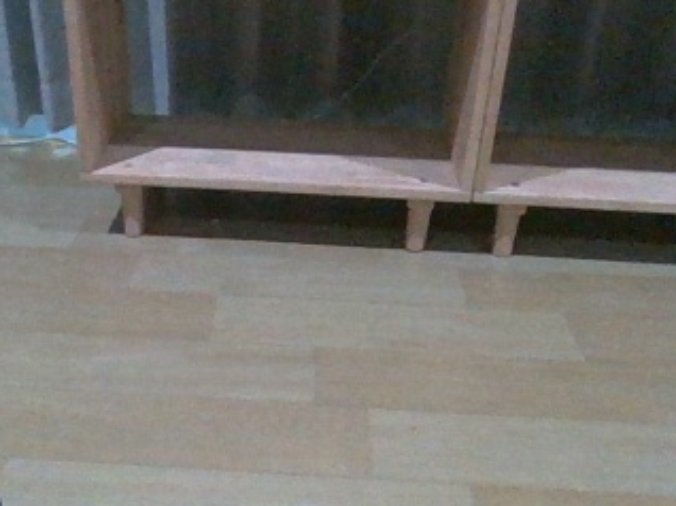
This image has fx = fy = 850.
### Report the depth value at the surface at (186,428). [metres]
Approximately 0.93 m.

### How far does the surface at (26,3) lie from the point of view of this shot, in metres?
About 1.57 m from the camera.

### Quick one: depth of the surface at (555,485), in metres?
The depth is 0.90 m.

### How far back from the lens is the surface at (271,360), in metres?
Its depth is about 1.06 m.

### I'd like the distance from the camera to the surface at (247,281). [metres]
It's about 1.25 m away.

### Estimate how far from the lens the surface at (507,183) is. [metres]
Somewhere near 1.38 m.

### Estimate the real-world distance between the surface at (26,3) and the surface at (186,428). [metres]
I get 1.00 m.

### How far does the camera sit from the surface at (513,198), in metres?
I'd estimate 1.34 m.

